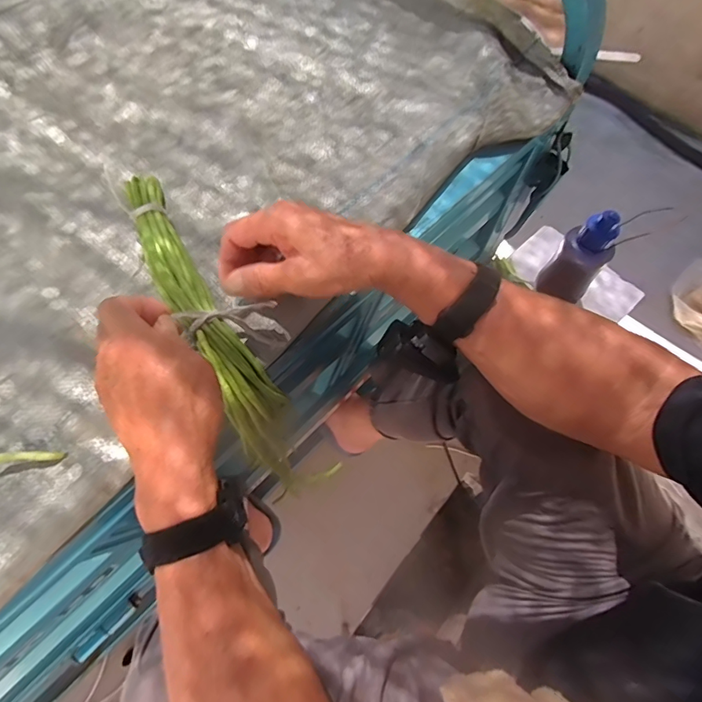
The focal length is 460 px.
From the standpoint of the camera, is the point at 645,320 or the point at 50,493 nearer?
the point at 50,493

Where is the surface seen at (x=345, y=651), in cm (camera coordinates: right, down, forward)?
(-0.5, 25.7, 39.6)

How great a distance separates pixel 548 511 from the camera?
0.44 metres

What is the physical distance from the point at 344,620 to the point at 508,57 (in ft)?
3.66

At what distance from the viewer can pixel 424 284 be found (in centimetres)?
34.7

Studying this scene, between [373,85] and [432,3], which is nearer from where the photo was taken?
[373,85]

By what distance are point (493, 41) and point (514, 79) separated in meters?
0.05

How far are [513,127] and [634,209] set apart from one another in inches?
58.71

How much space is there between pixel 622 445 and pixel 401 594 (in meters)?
0.60

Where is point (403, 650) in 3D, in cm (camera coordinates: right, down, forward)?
(5.0, 28.2, 43.6)

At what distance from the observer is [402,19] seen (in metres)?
0.60

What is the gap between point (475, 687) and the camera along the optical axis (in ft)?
0.99

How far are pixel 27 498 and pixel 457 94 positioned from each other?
0.60 m

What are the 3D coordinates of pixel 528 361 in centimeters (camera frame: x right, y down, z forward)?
(13.4, 0.8, 34.9)

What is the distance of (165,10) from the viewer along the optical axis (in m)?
0.63

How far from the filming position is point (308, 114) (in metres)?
0.54

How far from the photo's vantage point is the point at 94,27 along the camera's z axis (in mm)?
600

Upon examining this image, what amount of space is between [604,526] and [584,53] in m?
0.51

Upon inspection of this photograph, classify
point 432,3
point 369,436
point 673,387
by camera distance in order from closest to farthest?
point 673,387
point 432,3
point 369,436

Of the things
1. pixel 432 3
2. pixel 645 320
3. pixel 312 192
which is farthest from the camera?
pixel 645 320

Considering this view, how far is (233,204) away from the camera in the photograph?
1.584 ft

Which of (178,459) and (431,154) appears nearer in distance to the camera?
(178,459)

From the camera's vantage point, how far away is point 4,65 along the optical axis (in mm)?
554
